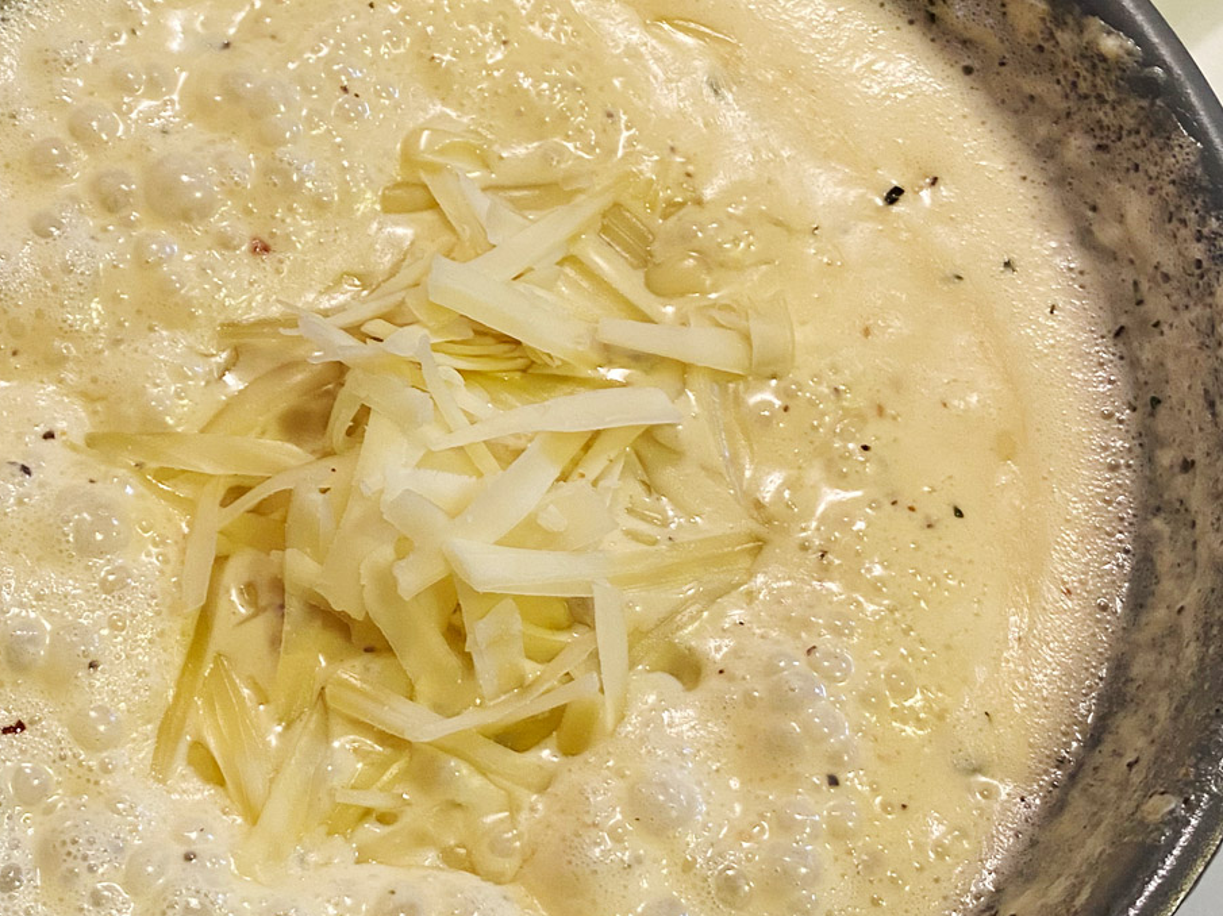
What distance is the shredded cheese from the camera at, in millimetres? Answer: About 413 mm
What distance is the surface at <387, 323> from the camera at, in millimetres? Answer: About 441 mm
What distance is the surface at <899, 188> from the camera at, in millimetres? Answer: About 466 mm
